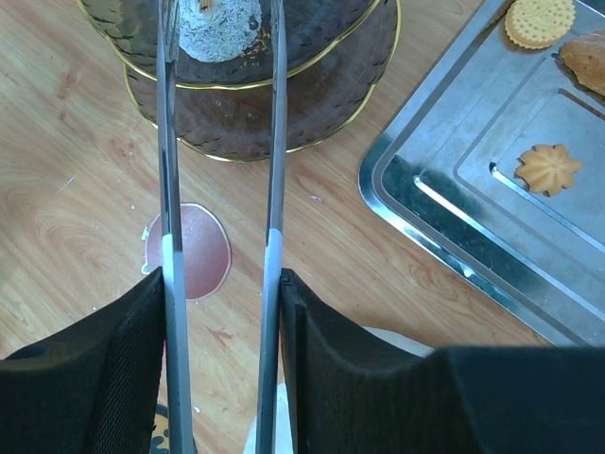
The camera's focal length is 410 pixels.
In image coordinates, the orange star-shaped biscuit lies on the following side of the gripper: right.
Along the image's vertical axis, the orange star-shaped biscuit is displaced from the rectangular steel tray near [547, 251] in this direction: up.
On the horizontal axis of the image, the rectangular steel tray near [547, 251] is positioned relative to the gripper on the right.
